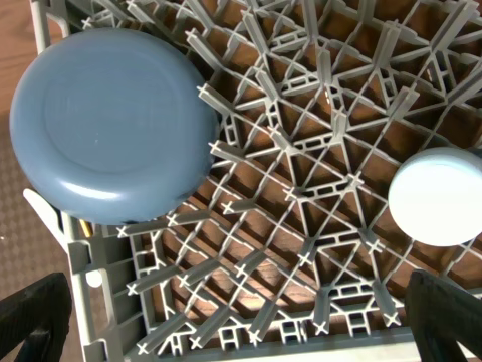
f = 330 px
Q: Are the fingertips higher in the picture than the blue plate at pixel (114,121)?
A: no
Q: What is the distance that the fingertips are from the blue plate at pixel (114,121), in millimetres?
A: 240 millimetres
